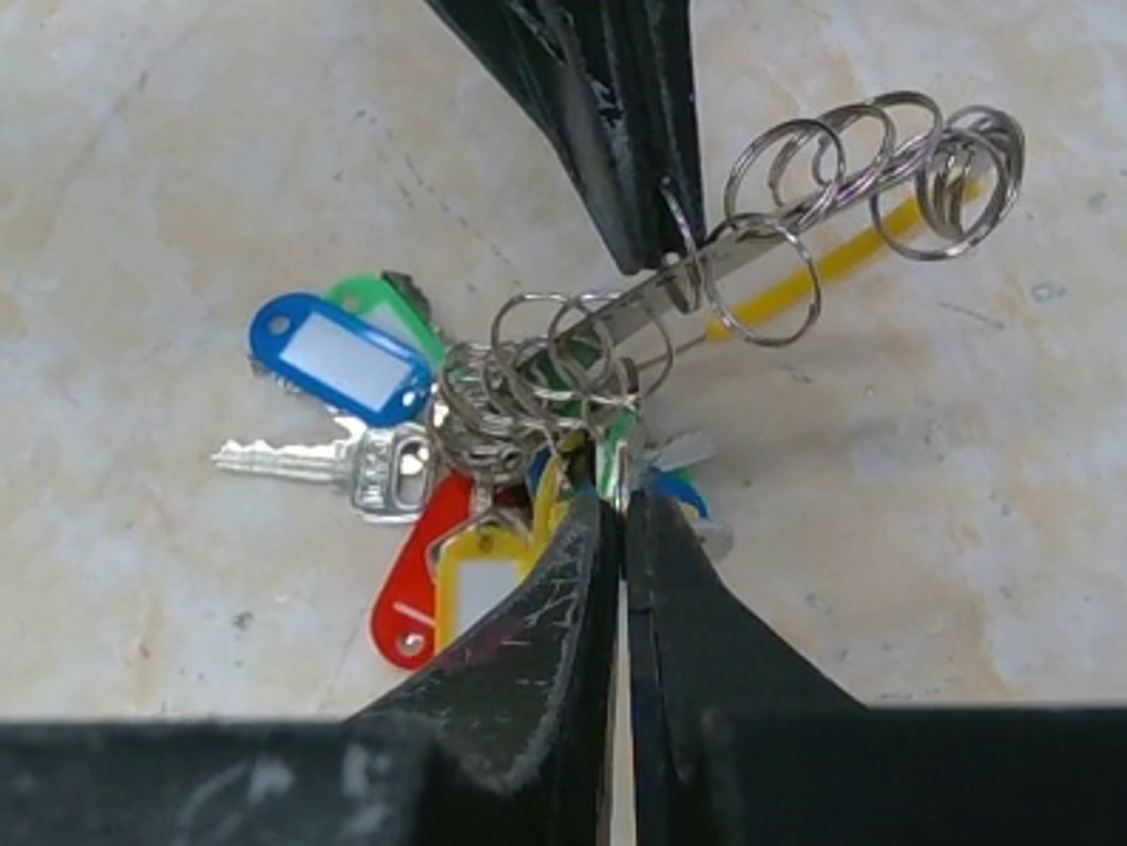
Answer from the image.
The blue tag at (330, 353) measures 2.1cm across.
From the viewpoint of this photo, the green tag at (367, 296) is 28.2cm away.
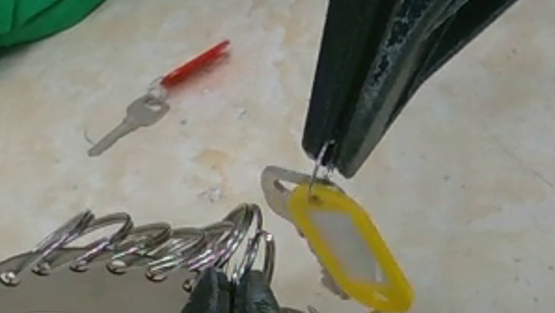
The yellow tag at (343, 237) measures 1.6cm across.
From the viewpoint of this photo, the yellow tag at (343, 237) is 17.9cm away.
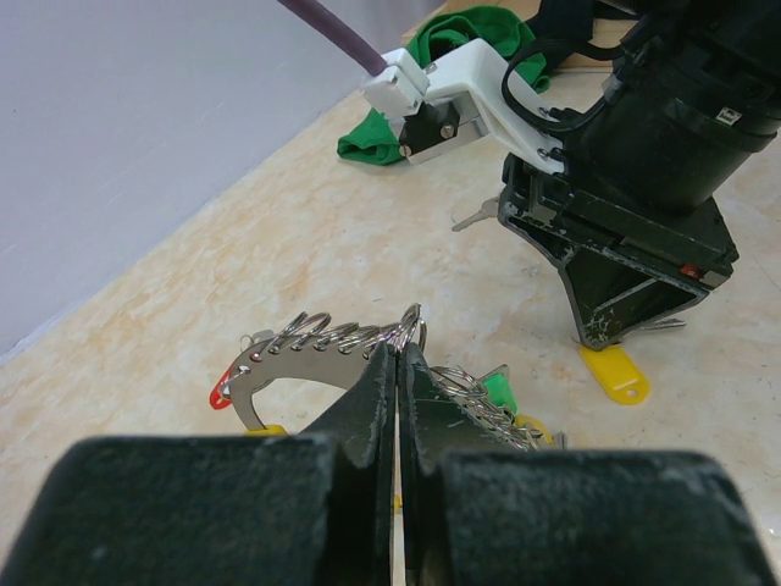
From the viewpoint of this photo, the yellow tag at (611, 365) is 26.7cm away.
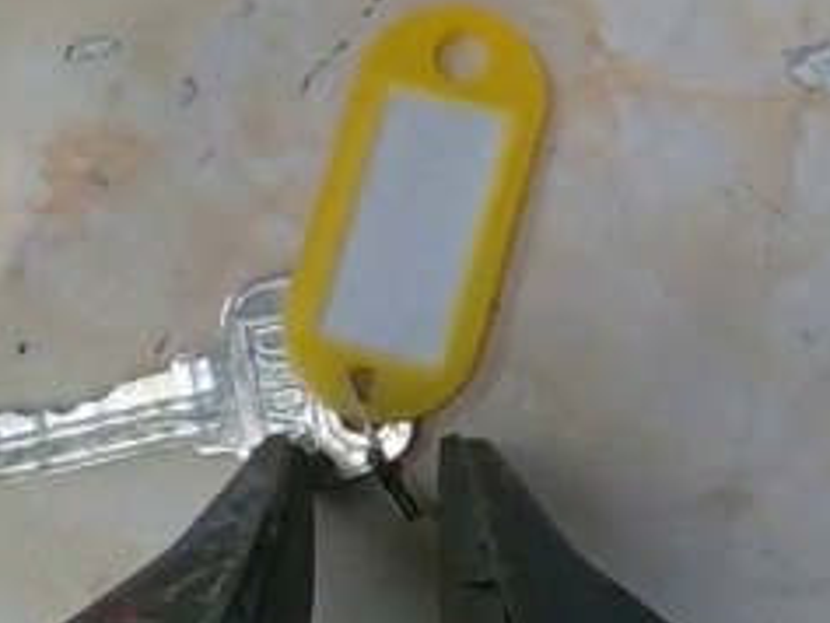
From the viewpoint of this photo, the yellow tag at (397, 278) is 15.5cm away.
